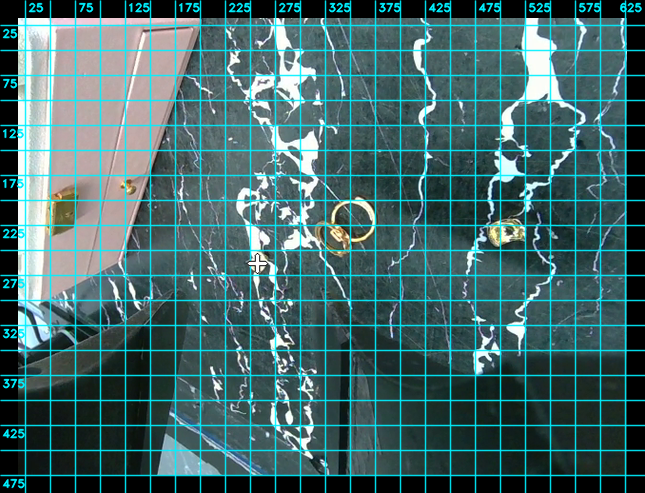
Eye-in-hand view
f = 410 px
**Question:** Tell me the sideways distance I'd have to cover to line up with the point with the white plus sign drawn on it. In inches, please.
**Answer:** 0.1 inches to the right

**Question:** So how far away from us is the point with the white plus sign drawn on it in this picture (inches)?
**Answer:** 10.0 inches

